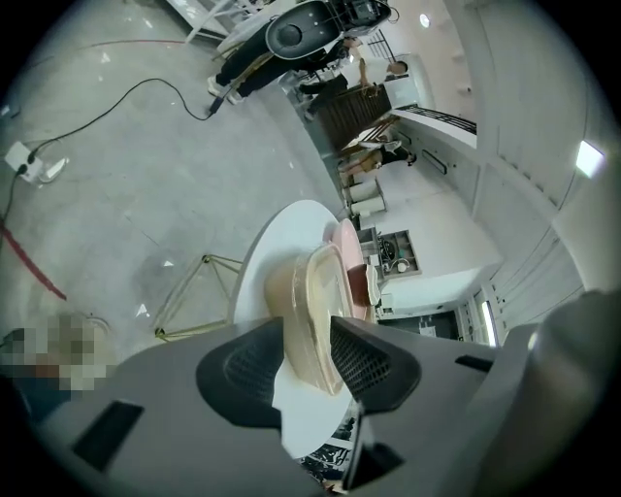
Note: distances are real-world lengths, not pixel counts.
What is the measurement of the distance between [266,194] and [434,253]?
2865 millimetres

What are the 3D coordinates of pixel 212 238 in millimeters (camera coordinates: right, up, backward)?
(-544, 45, -729)

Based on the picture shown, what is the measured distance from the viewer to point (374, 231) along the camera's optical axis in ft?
8.794

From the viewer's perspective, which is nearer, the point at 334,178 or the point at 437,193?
the point at 334,178

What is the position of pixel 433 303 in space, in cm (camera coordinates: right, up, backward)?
(298.1, -137.8, -279.9)

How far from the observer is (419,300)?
2727 millimetres

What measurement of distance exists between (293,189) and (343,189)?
5.608 feet

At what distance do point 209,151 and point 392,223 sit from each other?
3469mm

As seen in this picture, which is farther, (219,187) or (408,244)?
(408,244)

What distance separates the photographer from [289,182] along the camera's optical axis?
5.309ft

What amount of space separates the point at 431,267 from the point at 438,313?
2.897 metres

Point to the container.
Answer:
[312, 296]

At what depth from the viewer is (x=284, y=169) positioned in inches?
61.48

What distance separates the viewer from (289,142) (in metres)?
1.757

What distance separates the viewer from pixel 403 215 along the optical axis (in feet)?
10.090

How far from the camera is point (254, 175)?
112.0 centimetres

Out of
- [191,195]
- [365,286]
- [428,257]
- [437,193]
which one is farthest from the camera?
[437,193]

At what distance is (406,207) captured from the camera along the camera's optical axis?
315.7cm
